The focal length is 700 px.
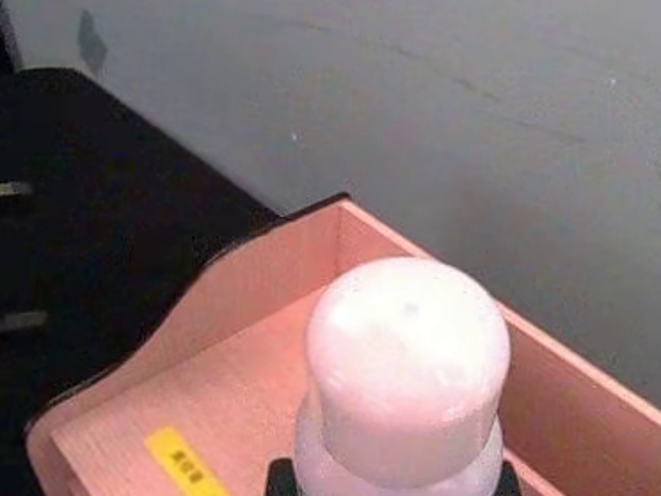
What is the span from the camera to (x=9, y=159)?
2.161 ft

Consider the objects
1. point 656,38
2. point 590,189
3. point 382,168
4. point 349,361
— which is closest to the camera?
point 349,361

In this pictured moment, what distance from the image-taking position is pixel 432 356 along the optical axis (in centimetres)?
10.7

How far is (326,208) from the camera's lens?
14.42 inches

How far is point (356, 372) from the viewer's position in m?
0.11

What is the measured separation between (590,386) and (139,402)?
0.20 meters

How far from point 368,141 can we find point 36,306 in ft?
0.86

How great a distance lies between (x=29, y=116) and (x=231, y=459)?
1.779 ft

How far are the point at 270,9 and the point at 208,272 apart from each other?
0.25 m

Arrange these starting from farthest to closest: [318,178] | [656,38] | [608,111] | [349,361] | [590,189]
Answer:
[318,178] → [590,189] → [608,111] → [656,38] → [349,361]

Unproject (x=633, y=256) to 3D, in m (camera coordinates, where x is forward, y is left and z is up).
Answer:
(0.356, -0.157, -0.005)

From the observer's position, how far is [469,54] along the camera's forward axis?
1.260 ft

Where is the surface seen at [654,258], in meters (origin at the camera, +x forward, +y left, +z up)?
(0.346, -0.164, -0.005)

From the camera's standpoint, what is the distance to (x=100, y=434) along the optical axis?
316 mm

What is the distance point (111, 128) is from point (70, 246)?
0.626 ft

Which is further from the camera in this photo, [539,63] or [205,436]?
[539,63]

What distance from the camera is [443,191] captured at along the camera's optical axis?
0.44 m

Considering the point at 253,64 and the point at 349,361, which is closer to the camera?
the point at 349,361

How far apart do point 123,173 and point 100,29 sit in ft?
0.61

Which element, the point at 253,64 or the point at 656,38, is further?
the point at 253,64

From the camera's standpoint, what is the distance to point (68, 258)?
548mm

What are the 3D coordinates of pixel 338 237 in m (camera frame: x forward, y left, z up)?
(0.384, -0.005, 0.006)

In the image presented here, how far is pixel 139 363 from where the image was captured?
1.092 feet
